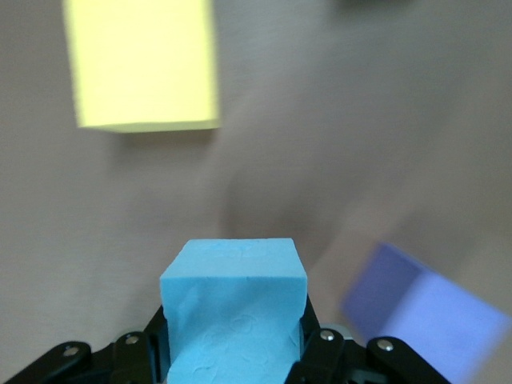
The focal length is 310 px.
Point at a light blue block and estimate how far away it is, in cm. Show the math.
Pixel: (235, 294)
Opposite edges: (164, 311), (303, 311)
Span in pixels = 303 - 164 = 139 px
True span: about 5.5 cm
Distance from the camera = focal length * true span / span in pixels = 310 * 5.5 / 139 = 12.3 cm
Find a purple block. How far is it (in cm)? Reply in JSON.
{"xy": [398, 299], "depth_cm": 19.1}
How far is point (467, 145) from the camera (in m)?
0.224
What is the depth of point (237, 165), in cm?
21.3
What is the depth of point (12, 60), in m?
0.193
